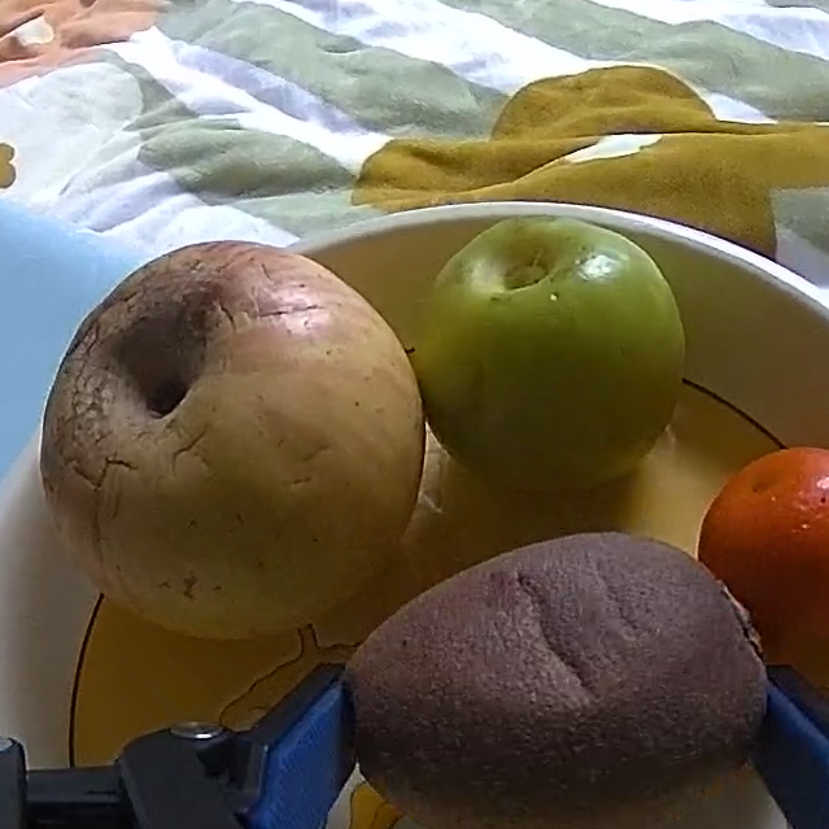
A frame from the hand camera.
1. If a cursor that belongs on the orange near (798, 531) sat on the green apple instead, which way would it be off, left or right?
left
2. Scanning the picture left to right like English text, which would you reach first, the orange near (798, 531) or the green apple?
the green apple
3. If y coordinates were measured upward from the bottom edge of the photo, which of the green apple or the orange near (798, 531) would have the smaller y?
the orange
